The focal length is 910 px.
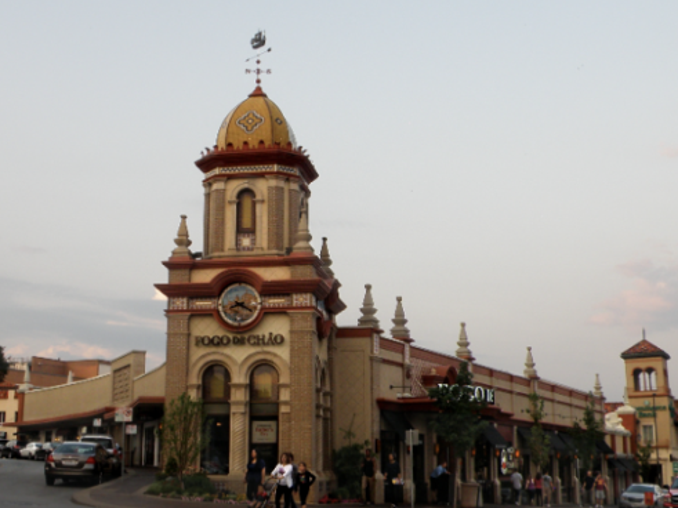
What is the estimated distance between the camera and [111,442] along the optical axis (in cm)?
4156

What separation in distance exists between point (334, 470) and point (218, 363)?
562 cm

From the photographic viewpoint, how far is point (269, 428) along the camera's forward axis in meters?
29.3

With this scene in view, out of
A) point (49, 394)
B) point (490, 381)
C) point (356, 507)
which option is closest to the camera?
point (356, 507)

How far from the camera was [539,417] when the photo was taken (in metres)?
45.9

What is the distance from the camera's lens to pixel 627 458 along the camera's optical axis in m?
66.2

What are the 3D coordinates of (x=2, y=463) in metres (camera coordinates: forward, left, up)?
(44.29, 16.47, -10.23)

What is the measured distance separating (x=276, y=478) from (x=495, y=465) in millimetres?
21790

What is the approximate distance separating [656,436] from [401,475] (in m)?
52.5

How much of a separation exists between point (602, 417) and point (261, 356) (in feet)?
136

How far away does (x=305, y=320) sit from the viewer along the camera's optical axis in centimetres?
2938

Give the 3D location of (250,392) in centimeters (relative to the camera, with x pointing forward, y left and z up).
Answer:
(2962, 289, -453)

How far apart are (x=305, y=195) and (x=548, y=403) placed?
27405 mm

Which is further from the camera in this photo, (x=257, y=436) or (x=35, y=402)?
(x=35, y=402)

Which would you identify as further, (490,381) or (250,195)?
(490,381)

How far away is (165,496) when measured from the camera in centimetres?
2673

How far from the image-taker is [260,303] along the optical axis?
1178 inches

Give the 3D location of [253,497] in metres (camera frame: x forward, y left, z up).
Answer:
(23.49, 2.22, -6.32)

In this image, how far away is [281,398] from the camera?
29108 millimetres

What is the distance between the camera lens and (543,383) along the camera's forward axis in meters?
53.5

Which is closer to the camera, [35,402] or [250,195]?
[250,195]

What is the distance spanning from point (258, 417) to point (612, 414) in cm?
4759

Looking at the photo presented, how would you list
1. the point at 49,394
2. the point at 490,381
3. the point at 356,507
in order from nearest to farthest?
the point at 356,507, the point at 490,381, the point at 49,394
